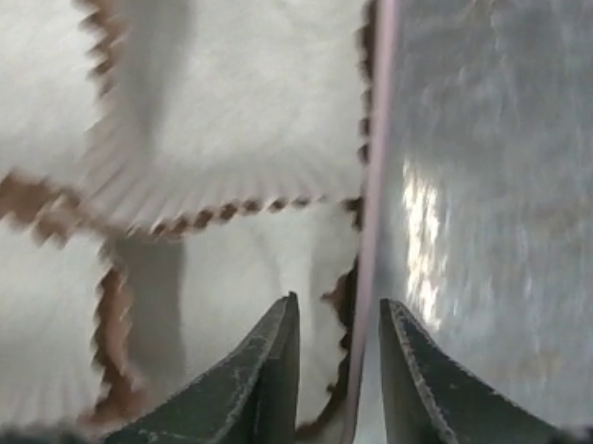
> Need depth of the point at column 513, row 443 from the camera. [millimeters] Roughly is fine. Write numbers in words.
Seventy millimetres.
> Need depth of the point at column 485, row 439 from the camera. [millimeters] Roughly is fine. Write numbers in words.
Seventy-one millimetres.
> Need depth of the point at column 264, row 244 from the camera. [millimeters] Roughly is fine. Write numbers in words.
One hundred sixty-seven millimetres.
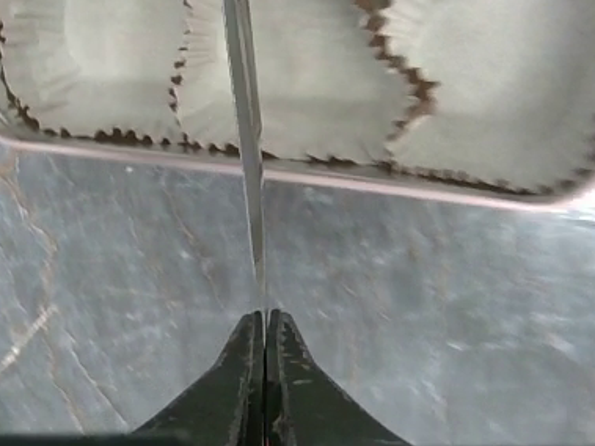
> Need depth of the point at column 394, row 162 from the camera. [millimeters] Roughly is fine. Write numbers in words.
One hundred eighty-two millimetres.
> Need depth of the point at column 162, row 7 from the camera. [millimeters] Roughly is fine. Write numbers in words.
Two hundred ten millimetres.
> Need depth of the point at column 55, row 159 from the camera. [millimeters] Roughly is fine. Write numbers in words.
Two hundred forty millimetres.
